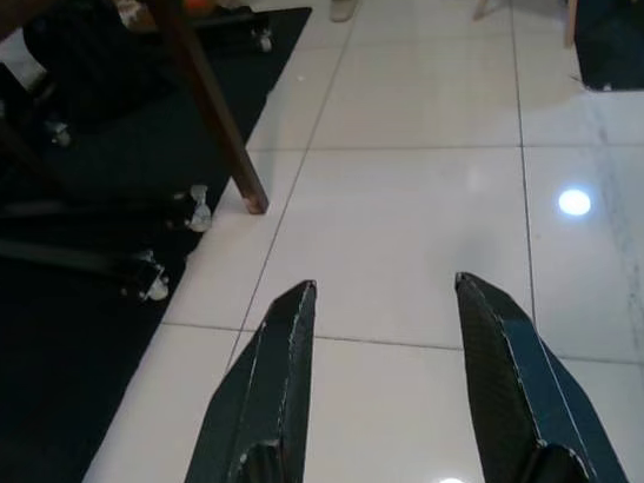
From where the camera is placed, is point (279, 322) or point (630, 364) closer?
point (279, 322)

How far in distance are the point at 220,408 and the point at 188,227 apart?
1051 millimetres

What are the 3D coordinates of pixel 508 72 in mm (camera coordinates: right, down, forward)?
(495, -450, 1244)

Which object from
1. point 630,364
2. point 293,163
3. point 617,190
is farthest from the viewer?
point 293,163

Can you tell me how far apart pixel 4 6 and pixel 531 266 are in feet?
2.791

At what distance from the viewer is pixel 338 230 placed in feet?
3.350

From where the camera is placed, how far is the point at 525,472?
0.068 meters

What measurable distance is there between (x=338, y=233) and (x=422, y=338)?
0.296 metres

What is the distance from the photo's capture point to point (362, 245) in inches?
38.65

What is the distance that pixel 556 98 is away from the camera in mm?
1138

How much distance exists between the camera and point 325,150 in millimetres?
1202

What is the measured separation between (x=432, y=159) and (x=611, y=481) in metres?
1.080

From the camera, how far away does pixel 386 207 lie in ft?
3.392

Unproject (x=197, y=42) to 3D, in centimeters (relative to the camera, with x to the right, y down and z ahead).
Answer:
(-21.1, -33.6, 81.7)

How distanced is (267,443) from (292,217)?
3.327 ft

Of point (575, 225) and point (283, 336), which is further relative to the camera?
point (575, 225)

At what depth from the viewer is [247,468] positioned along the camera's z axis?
0.219 ft

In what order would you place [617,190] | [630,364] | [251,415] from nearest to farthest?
1. [251,415]
2. [630,364]
3. [617,190]

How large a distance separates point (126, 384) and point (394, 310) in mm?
501

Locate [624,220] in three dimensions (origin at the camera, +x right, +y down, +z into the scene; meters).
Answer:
(0.578, -0.039, 0.887)

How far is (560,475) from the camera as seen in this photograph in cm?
6.4

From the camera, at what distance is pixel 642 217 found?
88.4 centimetres

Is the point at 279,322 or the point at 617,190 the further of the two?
the point at 617,190
